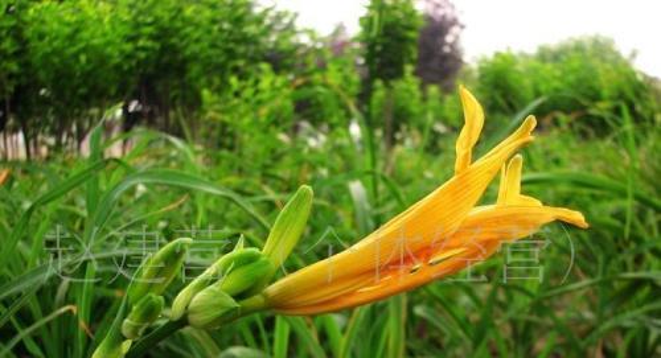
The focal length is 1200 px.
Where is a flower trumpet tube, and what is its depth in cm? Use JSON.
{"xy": [427, 230], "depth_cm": 36.3}
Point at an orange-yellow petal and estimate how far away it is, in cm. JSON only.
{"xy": [450, 252], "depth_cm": 36.3}
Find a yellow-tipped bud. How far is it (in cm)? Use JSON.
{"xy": [288, 227], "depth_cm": 36.7}
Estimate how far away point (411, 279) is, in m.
0.360
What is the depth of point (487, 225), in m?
0.363
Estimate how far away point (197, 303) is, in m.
0.352
